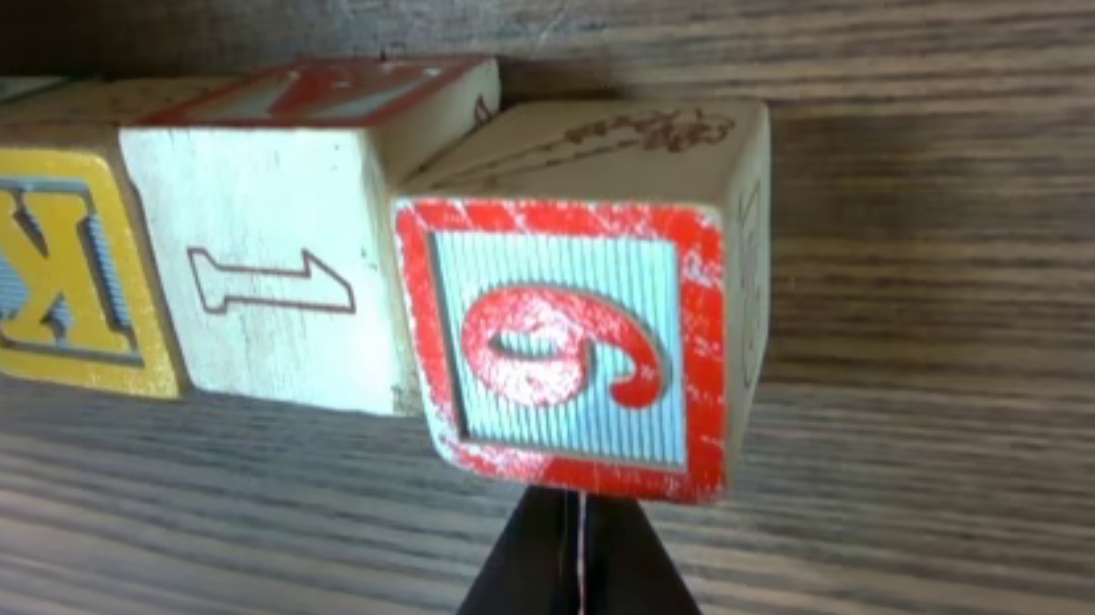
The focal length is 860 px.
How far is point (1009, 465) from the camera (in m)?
0.098
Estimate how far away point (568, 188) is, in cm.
7.1
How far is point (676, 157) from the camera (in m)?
0.077
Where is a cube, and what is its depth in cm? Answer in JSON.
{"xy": [584, 220], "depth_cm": 6.9}
